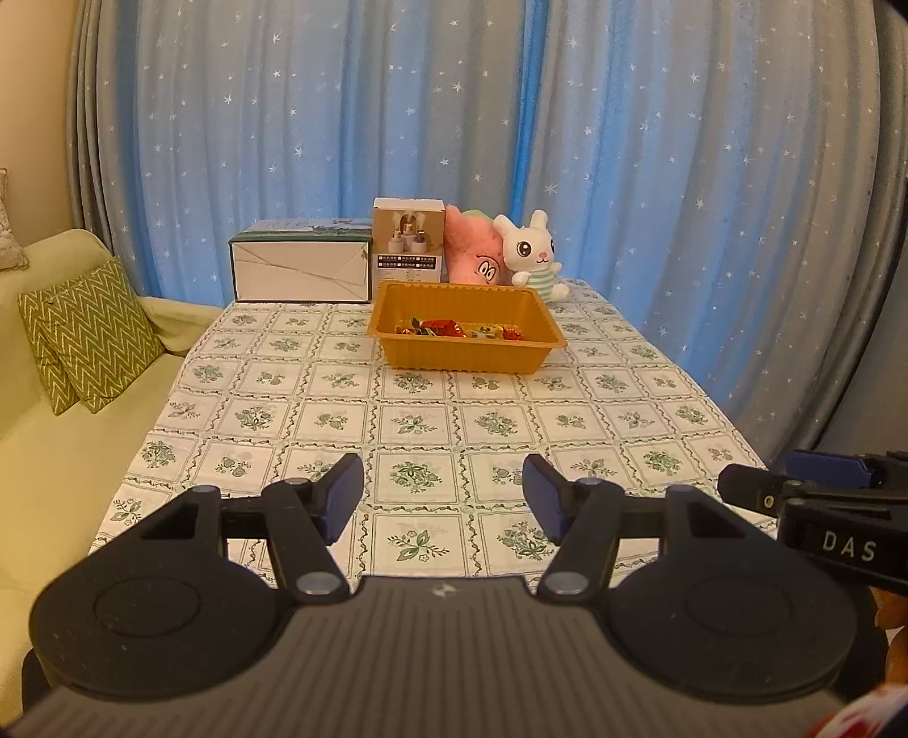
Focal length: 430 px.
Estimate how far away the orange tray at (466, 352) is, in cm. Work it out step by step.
Physical size ≈ 27.4 cm
Opposite edges: (369, 323), (562, 333)
Apparent size = √((562 − 369)² + (333 − 323)²) = 193 px
Distance from the camera = focal length × physical size ÷ apparent size = 430 × 27.4 ÷ 193 = 61.0 cm
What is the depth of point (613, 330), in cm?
77.3
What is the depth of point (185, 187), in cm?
109.3
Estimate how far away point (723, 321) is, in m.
1.065
